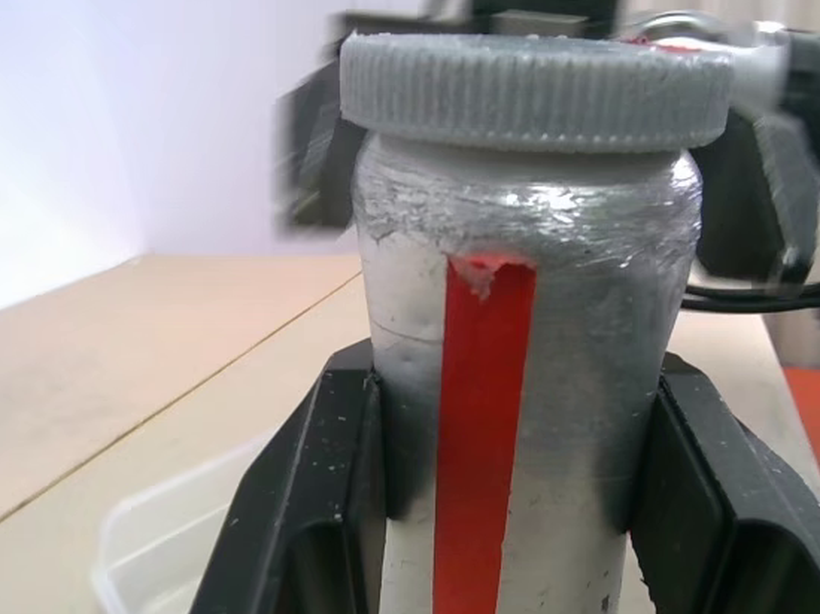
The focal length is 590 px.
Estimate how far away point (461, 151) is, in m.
0.062
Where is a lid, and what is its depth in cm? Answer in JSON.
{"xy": [534, 91], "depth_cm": 5.7}
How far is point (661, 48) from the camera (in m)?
0.062
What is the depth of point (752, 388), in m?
0.328
